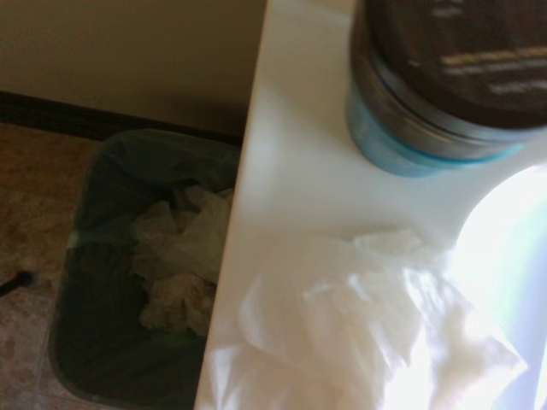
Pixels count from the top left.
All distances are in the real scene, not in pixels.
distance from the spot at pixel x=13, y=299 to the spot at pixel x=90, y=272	44.2 centimetres.
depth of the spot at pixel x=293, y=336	23.1 centimetres.
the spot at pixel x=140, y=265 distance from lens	91.5 centimetres.
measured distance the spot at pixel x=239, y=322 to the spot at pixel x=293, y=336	2.6 centimetres.
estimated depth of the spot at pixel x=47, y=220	110.1 centimetres.
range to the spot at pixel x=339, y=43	25.2 centimetres.
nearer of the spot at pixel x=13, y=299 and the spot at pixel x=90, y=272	The spot at pixel x=90, y=272.
